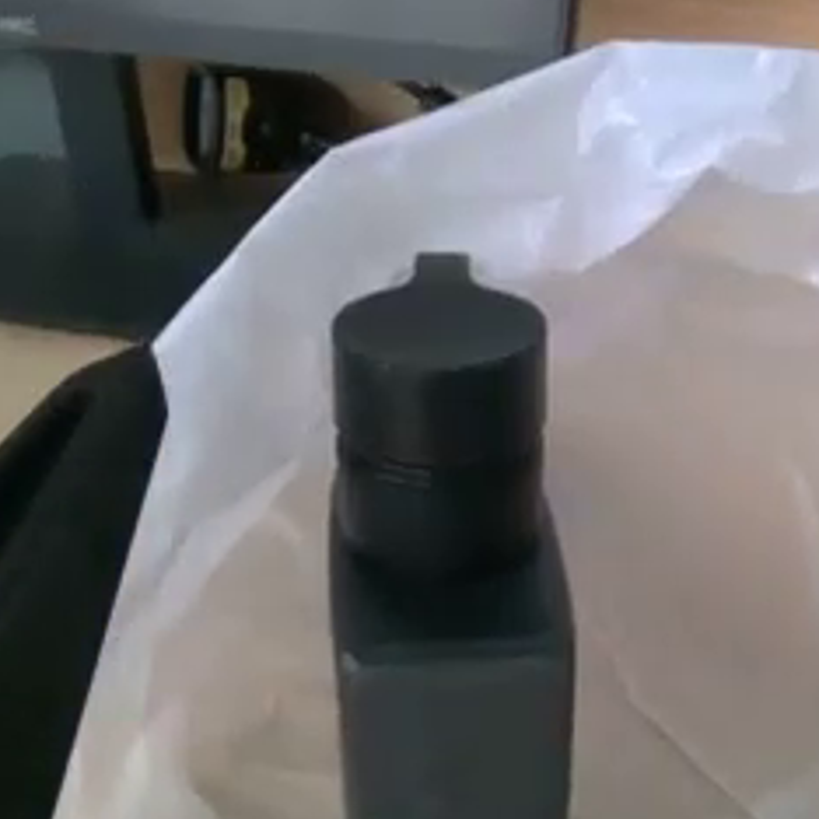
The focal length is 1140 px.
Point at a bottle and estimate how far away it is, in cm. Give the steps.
Pixel: (446, 572)
Edges: (334, 630), (572, 630)
Apparent size = 572 - 334 = 238 px
True size ≈ 3.3 cm
Distance = focal length × true size / apparent size = 1140 × 3.3 / 238 = 15.8 cm
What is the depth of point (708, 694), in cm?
28.7
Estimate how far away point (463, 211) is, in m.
0.191
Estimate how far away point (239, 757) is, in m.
0.259
